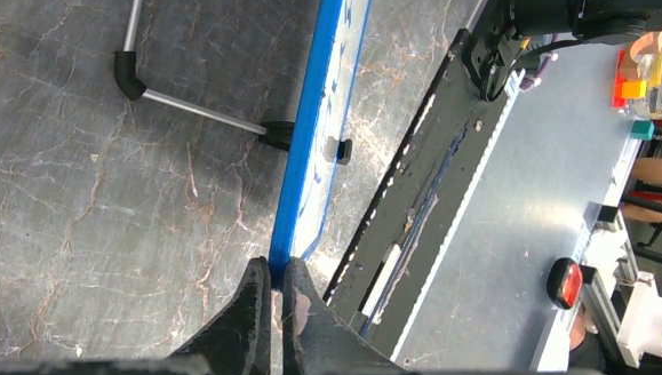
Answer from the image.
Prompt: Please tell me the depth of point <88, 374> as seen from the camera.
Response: The camera is 33 mm from point <88, 374>.

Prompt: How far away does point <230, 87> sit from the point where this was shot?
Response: About 301 mm from the camera.

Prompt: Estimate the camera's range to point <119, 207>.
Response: The camera is 260 mm from point <119, 207>.

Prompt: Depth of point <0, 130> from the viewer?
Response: 214 mm from the camera.

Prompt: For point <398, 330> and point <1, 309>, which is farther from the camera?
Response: Point <398, 330> is more distant.

